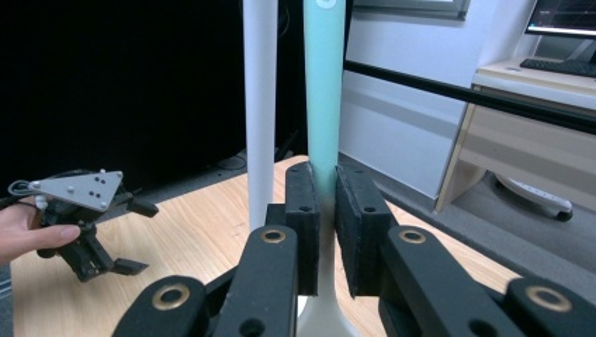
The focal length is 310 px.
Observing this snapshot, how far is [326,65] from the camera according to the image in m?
0.084

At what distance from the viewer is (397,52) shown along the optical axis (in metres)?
1.514

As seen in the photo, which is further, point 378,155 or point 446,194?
point 378,155

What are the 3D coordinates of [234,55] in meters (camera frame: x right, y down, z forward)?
(-0.308, -0.548, 1.481)

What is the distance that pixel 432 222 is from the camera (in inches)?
60.44

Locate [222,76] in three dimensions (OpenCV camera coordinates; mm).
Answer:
(-365, -449, 1492)

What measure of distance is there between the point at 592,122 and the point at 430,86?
470 millimetres

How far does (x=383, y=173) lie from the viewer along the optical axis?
5.953 feet

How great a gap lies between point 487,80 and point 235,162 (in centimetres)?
139.4

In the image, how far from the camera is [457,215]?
1.576 m

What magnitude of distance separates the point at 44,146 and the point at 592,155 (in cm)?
196.9

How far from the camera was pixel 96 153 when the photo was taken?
1251mm

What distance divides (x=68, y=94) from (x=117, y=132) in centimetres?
22.4

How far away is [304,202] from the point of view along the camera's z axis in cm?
8.0

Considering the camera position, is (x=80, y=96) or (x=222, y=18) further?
(x=222, y=18)

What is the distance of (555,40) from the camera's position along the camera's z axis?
1581 mm

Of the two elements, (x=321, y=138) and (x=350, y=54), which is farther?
(x=350, y=54)
